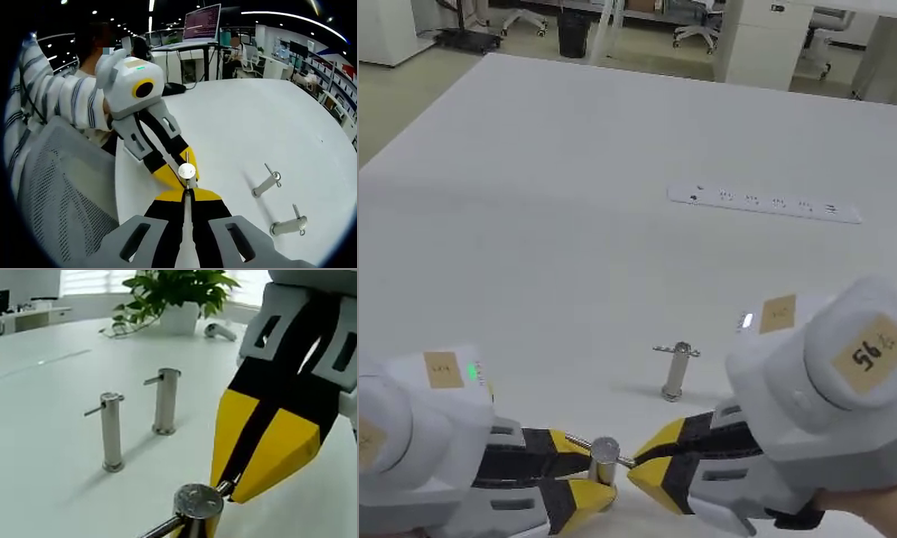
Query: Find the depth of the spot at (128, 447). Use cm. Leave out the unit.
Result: 23.4
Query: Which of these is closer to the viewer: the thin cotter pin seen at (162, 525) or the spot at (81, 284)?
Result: thin cotter pin seen at (162, 525)
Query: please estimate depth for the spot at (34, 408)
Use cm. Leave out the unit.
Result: 28.9
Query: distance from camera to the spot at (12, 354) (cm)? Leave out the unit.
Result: 55.4
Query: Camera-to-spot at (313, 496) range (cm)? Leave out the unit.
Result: 18.9
